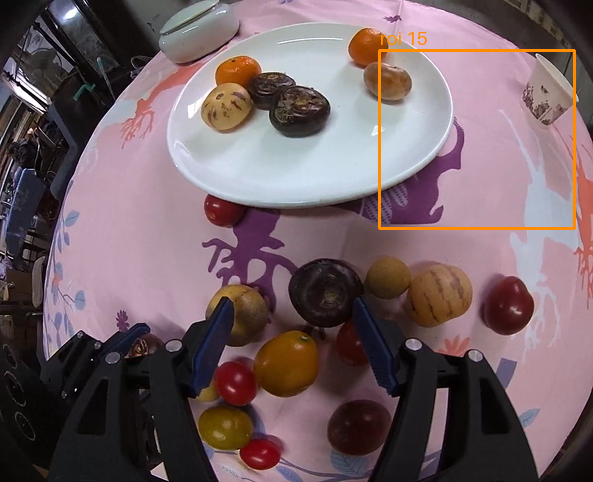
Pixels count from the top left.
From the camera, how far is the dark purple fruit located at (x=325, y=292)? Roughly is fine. ~5 inches
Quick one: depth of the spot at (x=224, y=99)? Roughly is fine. ~6 inches
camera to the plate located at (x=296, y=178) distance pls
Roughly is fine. ~6 inches
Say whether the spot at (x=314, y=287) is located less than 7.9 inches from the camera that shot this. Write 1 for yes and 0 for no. 1
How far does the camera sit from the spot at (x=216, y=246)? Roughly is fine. ~7 inches
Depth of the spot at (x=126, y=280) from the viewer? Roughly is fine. ~7 inches
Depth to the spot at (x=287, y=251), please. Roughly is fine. ~6 inches
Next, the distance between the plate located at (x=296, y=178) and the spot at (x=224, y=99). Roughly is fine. ~4 inches
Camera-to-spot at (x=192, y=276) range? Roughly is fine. ~7 inches
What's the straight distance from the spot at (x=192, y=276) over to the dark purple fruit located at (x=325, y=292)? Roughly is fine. ~4 inches
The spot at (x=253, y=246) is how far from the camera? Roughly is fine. ~6 inches
